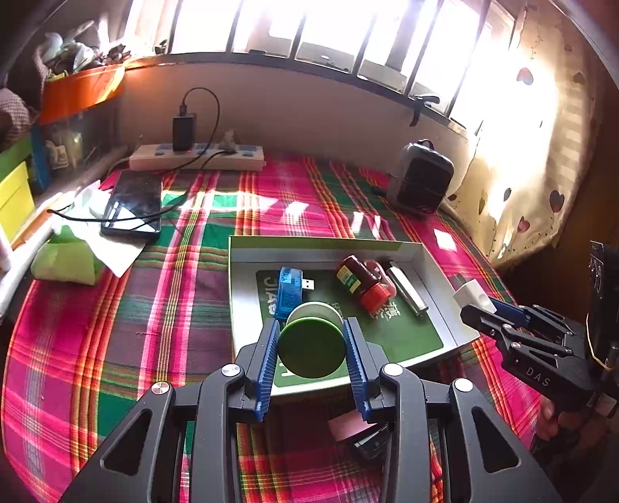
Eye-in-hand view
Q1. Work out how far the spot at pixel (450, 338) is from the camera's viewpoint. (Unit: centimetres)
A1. About 23.5 centimetres from the camera.

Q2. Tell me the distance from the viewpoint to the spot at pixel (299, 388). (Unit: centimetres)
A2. It's roughly 16.4 centimetres from the lens.

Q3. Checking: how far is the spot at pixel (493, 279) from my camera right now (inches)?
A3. The spot at pixel (493, 279) sits about 14.4 inches away.

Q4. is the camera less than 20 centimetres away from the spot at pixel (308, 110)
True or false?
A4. False.

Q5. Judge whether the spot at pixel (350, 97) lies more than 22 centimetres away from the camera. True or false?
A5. True.

